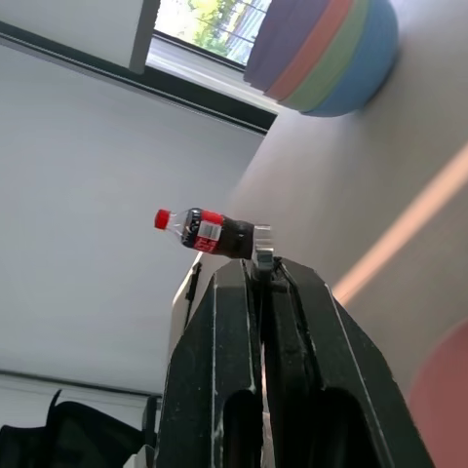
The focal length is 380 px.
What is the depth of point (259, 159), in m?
0.651
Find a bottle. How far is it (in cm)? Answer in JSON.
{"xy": [207, 231], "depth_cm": 51.4}
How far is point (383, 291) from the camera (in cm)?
28.1
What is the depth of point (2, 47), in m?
0.819
